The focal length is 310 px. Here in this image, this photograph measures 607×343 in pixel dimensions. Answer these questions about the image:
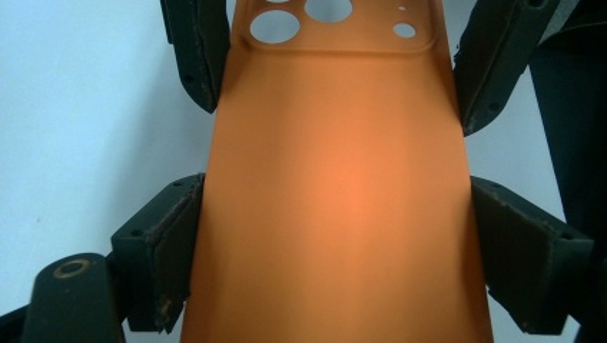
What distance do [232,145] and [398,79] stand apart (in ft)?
0.16

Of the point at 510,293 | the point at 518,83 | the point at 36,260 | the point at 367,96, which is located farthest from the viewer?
the point at 518,83

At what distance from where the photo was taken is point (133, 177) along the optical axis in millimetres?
159

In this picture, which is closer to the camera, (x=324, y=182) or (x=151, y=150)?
(x=324, y=182)

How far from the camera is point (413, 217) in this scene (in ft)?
0.23

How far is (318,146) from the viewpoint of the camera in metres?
0.09

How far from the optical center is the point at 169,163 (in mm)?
161

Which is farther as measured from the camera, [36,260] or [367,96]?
[36,260]

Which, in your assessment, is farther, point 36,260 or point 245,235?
point 36,260

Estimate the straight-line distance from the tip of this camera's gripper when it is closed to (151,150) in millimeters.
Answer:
106

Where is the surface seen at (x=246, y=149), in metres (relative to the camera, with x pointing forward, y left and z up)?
(0.081, 0.014, 0.006)

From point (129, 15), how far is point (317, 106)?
18.4cm

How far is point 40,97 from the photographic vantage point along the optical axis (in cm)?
17.8

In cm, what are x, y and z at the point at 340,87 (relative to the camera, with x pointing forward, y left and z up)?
(8.7, -1.1, 2.3)

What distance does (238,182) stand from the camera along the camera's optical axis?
0.254 feet

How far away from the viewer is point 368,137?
8.2 cm

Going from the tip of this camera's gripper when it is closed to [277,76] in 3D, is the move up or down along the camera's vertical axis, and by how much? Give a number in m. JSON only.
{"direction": "up", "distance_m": 0.034}

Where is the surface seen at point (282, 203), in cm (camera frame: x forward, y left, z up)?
(7.5, 0.5, -0.8)

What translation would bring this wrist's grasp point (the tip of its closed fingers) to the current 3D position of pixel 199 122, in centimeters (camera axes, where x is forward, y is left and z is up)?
(5.7, 6.7, 3.3)

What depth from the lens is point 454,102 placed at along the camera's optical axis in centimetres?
8.6

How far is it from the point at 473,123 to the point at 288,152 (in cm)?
5.1

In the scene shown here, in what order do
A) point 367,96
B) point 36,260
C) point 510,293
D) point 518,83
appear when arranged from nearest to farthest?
point 510,293 < point 367,96 < point 36,260 < point 518,83

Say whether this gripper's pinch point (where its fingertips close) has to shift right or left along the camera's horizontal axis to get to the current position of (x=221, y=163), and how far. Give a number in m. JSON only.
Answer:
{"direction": "left", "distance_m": 0.031}

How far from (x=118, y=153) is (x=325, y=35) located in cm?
13.1

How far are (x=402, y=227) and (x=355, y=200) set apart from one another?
12mm

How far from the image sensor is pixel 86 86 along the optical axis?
0.591 ft

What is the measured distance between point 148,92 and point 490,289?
0.18 m
